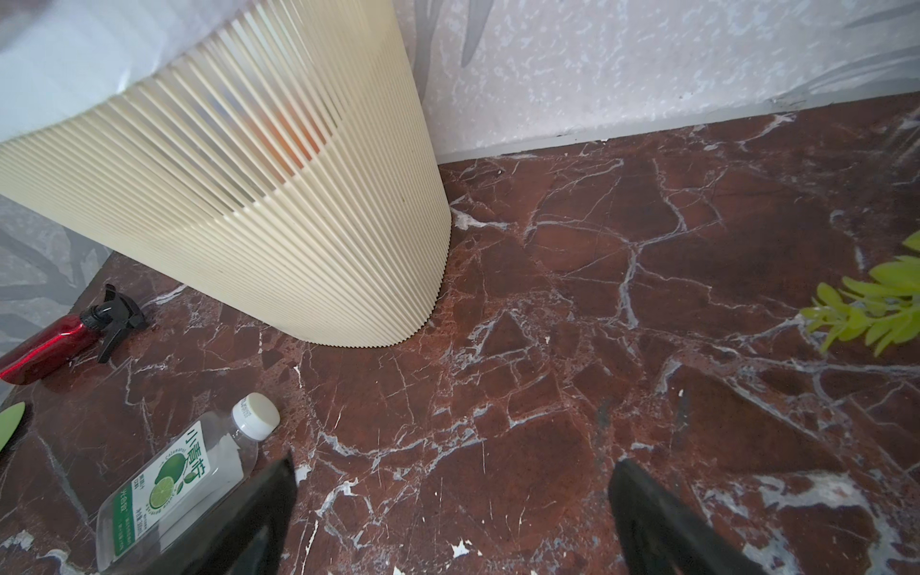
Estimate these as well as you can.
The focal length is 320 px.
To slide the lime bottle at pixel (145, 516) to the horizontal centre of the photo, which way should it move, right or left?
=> Right.
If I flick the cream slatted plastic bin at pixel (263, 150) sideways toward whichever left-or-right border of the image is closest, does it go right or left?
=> Left.
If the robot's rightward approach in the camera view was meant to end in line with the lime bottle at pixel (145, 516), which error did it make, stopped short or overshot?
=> Overshot.
